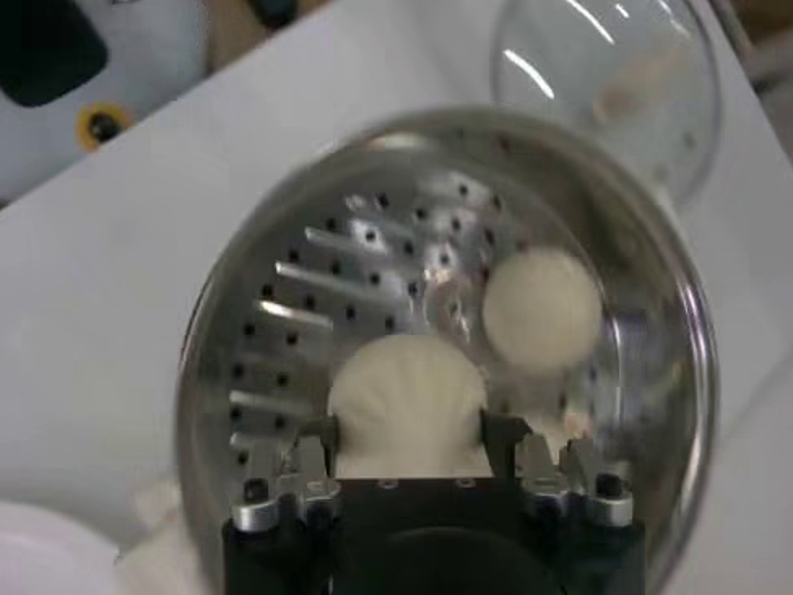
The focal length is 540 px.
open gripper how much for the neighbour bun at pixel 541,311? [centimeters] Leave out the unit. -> 7.4
